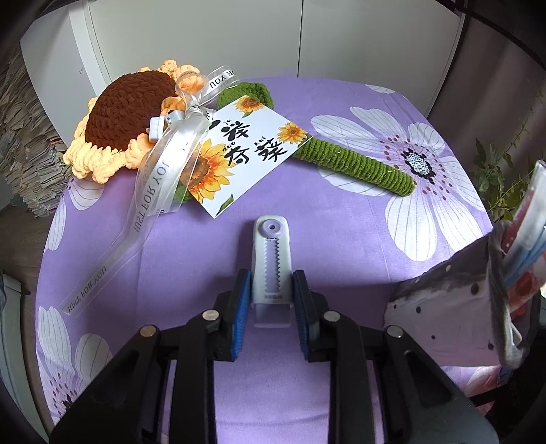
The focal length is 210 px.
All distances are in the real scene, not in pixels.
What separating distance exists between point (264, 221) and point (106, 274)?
0.492 feet

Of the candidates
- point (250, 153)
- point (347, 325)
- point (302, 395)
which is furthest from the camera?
point (250, 153)

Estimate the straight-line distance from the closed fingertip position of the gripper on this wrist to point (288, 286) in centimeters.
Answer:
1.4

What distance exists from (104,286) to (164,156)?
12.5 cm

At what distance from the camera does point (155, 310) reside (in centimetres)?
12.8

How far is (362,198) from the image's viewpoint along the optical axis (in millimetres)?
180

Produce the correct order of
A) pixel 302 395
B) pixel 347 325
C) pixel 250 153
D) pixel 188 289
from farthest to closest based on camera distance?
pixel 250 153 > pixel 188 289 > pixel 302 395 > pixel 347 325

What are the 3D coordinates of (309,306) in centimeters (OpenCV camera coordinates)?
(1.6, 3.7, 8.7)

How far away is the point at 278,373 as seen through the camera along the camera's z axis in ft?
0.367

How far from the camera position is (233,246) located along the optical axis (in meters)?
0.156

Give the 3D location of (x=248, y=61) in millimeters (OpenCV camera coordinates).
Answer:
(-65, -417, 422)

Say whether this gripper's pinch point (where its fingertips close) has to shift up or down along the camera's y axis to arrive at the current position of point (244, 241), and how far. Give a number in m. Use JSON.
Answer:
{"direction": "up", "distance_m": 0.021}

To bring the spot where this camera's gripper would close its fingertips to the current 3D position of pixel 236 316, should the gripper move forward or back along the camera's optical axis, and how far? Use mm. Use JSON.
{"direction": "back", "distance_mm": 50}

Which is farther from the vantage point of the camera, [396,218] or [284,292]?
[396,218]

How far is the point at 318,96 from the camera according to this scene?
270 mm

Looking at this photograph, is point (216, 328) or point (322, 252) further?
point (322, 252)

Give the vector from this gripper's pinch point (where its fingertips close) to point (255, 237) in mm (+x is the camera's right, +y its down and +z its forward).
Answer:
(-12, -25, 8)

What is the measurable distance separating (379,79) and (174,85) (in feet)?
1.964

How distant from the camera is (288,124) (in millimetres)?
178

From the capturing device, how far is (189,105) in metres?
0.159

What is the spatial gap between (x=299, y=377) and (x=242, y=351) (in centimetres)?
4.2

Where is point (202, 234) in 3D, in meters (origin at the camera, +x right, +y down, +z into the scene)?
(-0.057, 0.009, 0.160)

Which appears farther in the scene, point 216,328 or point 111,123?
point 111,123

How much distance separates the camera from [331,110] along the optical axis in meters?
0.252

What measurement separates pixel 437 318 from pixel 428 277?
1.13 inches

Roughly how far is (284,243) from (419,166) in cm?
20.5

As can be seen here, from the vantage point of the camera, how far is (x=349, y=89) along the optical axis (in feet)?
0.963
